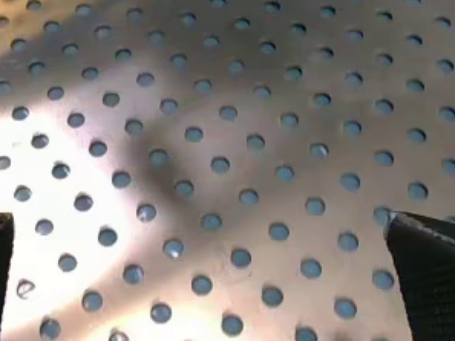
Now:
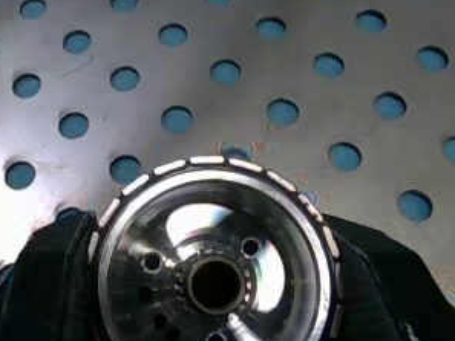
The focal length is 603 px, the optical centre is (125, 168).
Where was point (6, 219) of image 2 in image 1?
out of view
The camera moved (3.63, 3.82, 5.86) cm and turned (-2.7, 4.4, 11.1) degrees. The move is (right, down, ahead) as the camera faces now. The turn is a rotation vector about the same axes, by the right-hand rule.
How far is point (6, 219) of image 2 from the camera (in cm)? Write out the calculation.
In image 1: out of view, so can't triangulate
Depth ≈ 11.4 cm
